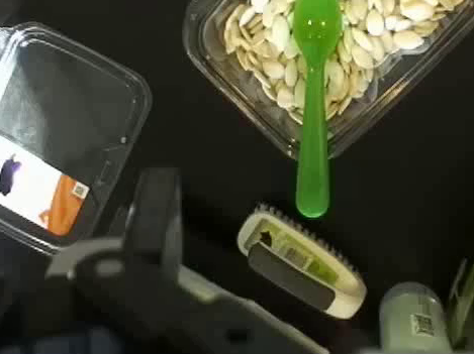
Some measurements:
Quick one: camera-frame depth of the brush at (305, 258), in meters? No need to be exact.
Around 0.55 meters.
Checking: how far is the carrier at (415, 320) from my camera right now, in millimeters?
Around 507 millimeters.
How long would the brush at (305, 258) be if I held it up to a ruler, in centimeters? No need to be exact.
Around 10 centimeters.
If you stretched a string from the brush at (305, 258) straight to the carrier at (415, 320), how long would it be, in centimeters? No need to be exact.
Around 9 centimeters.
